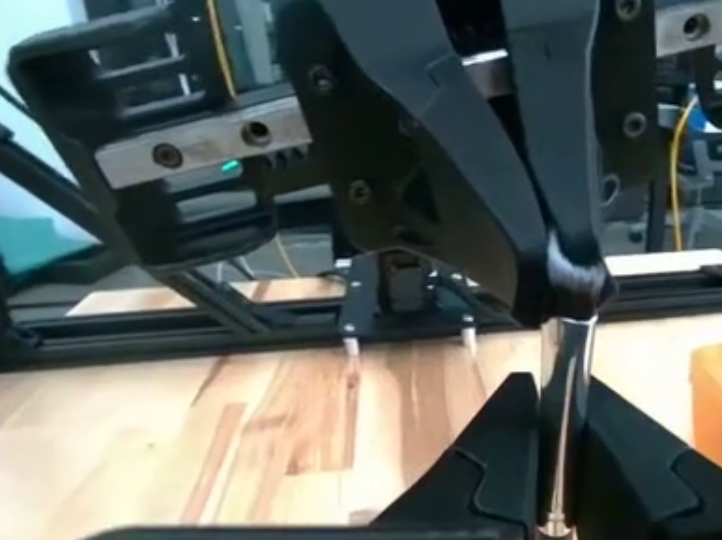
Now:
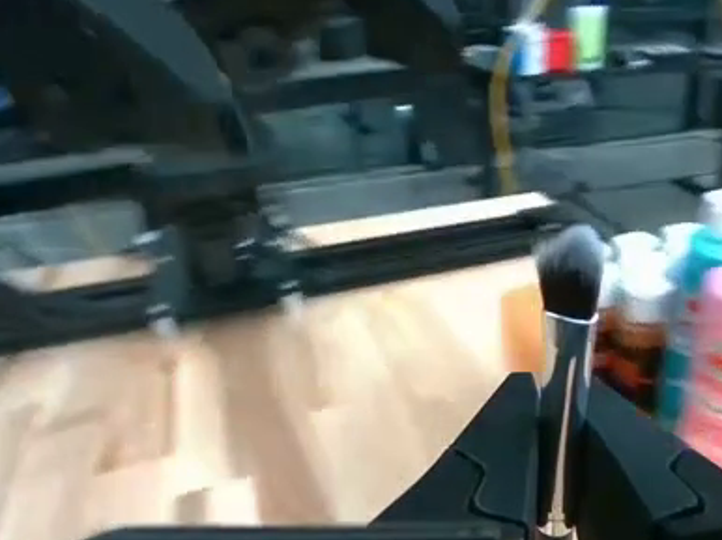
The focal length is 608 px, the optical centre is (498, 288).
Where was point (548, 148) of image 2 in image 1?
[721, 209]
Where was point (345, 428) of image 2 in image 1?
hidden
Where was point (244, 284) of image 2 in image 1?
[425, 314]
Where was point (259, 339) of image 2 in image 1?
[437, 367]
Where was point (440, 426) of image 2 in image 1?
hidden
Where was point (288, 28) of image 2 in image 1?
moved
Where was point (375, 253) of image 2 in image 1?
hidden
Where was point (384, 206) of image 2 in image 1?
hidden
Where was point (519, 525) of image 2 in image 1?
on the gripper
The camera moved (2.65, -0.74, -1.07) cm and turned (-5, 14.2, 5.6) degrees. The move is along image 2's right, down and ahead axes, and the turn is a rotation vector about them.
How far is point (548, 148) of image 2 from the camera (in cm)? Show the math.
Same point in image 1: (721, 209)
Lens distortion: small
Without the rotation = (721, 209) rotated by (5, -14.2, -5.6) degrees = (553, 147)
Disparity in x = 553 - 548 = 5 px, too small to triangulate
Depth ≈ 386.0 cm
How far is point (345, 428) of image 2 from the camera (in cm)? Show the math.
Same point in image 1: hidden, so can't triangulate
Depth ≈ 40.9 cm
